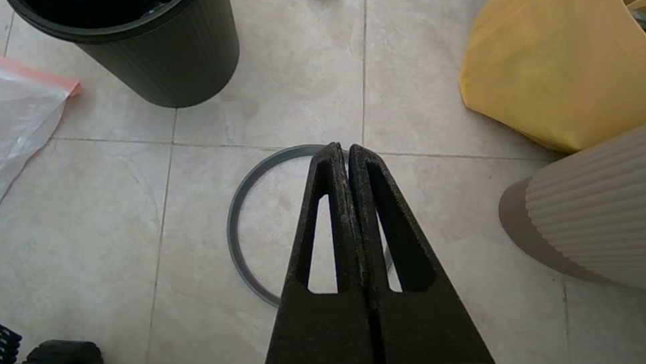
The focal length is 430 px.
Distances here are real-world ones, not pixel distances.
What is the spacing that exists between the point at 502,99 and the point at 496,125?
0.088 meters

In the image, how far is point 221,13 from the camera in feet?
1.743

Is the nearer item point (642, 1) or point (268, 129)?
point (642, 1)

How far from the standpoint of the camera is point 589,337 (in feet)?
2.090

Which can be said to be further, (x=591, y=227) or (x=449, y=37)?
(x=449, y=37)

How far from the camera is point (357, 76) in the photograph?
2.317 ft

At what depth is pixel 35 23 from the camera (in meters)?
0.424

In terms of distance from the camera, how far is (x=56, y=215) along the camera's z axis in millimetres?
652

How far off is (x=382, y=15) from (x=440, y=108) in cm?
18.5

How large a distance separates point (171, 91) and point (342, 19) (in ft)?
1.009

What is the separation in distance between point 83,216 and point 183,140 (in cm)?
19.1

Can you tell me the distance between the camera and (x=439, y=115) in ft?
2.294

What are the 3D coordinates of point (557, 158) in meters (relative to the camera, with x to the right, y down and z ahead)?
(0.370, -0.038, 0.693)

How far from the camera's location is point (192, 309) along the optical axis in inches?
24.83

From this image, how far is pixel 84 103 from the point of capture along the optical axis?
69.0 cm

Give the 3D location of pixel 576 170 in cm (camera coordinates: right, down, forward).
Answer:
(28.4, -1.3, 49.2)
